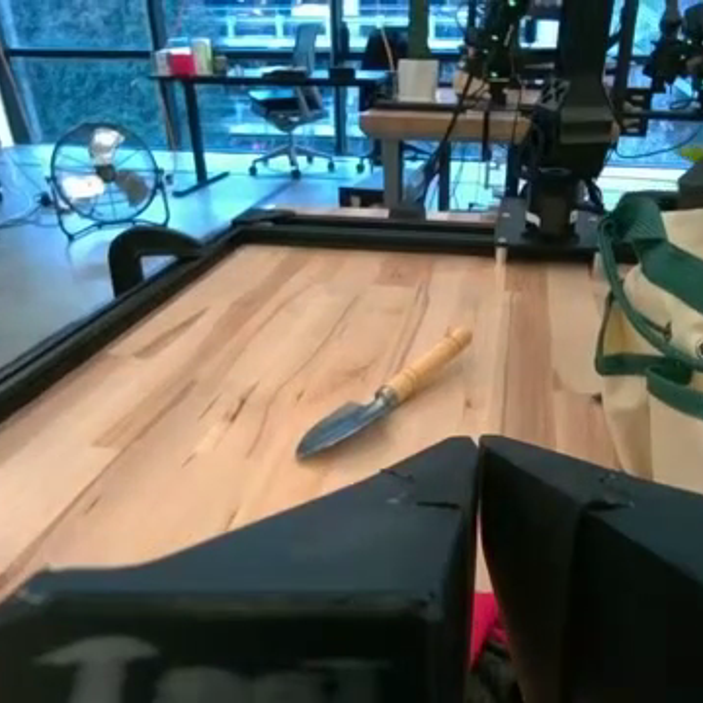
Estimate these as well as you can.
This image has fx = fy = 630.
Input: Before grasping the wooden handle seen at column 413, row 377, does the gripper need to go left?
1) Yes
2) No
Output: 1
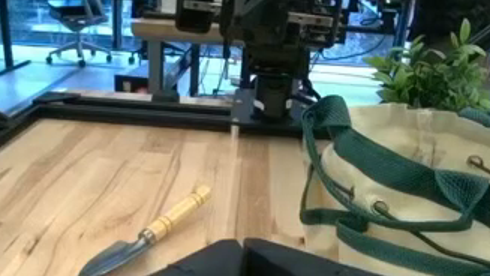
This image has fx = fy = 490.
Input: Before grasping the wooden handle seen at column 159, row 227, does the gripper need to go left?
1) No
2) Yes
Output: 2
